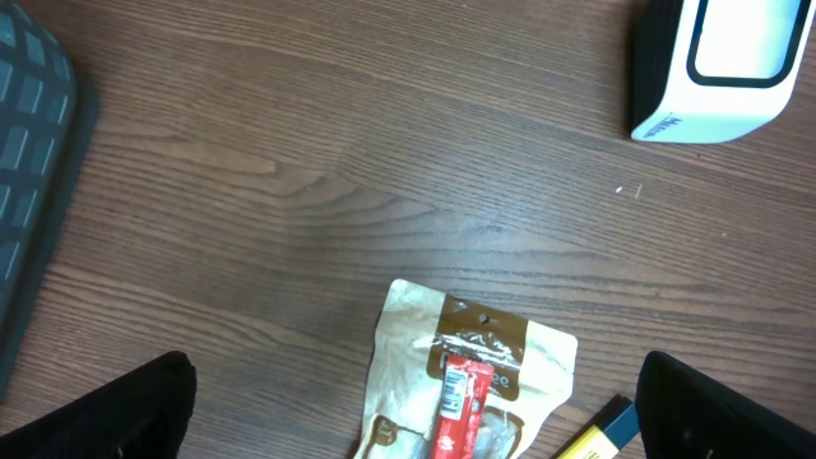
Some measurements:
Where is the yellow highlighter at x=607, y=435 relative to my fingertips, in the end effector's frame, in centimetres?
Move 15.0 centimetres right, 20.6 centimetres down and 14.2 centimetres forward.
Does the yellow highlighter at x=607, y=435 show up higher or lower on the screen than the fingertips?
In the photo, the yellow highlighter at x=607, y=435 appears lower than the fingertips.
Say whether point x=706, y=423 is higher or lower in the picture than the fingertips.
In the picture, point x=706, y=423 appears lower than the fingertips.
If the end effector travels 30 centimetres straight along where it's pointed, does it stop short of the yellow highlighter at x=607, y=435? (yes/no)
no
